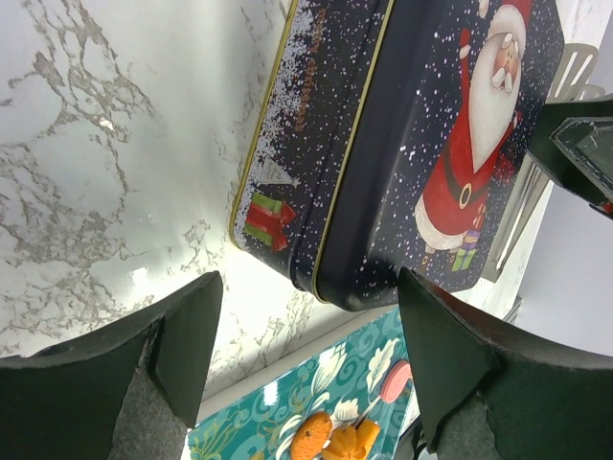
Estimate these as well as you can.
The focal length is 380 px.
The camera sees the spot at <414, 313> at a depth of 12 cm.
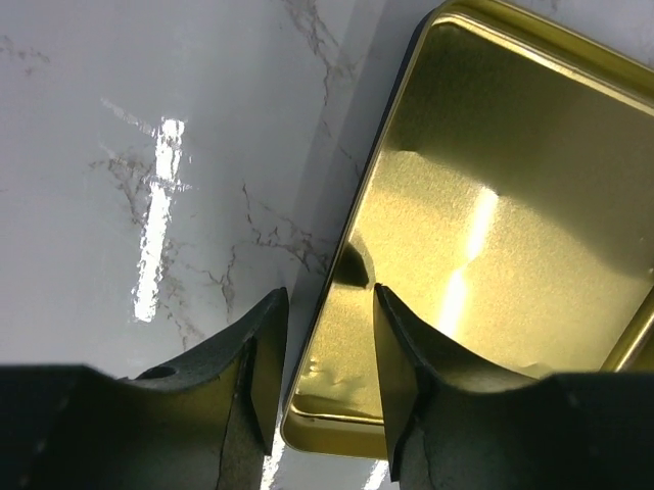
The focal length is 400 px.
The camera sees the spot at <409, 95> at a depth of 13 cm.
